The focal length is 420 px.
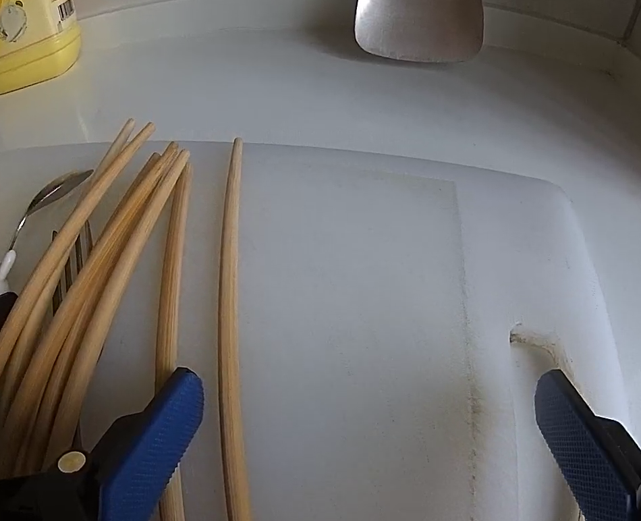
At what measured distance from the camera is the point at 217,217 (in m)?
0.166

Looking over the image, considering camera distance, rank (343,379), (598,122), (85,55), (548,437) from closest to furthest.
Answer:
(548,437), (343,379), (598,122), (85,55)

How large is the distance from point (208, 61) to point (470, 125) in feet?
0.678

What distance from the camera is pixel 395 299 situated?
0.459 feet

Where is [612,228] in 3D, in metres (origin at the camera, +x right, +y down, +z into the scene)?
(0.149, -0.018, 0.175)

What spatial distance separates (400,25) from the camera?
25.9 centimetres

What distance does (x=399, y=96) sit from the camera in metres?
0.248

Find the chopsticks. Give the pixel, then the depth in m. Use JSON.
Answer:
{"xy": [112, 283], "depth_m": 0.122}

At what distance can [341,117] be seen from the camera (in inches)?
9.12

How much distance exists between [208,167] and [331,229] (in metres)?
0.072

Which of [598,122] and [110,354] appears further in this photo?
[598,122]

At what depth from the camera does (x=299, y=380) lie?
122 mm

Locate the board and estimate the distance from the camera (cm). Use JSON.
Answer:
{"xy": [368, 283], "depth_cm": 14.5}

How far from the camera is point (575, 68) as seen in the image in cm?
30.9

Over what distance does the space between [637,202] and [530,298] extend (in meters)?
0.127

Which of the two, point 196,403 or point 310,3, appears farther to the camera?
point 310,3

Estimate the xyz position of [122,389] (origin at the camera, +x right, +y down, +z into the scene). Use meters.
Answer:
(-0.065, 0.041, 0.119)

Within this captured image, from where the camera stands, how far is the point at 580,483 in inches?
2.72

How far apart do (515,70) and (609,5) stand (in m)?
0.145
